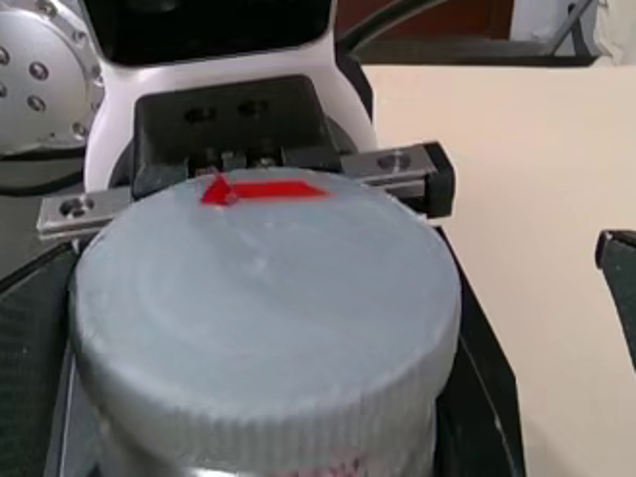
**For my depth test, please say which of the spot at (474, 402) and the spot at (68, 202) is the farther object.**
spot at (68, 202)

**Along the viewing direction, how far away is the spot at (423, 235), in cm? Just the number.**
9.8

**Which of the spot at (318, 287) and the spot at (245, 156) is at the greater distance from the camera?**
spot at (245, 156)

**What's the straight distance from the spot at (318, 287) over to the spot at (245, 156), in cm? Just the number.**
5.7

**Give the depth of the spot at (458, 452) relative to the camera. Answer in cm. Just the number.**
10.1

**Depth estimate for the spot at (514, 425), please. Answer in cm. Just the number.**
10.4

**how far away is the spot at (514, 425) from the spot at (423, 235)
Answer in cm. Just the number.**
2.9

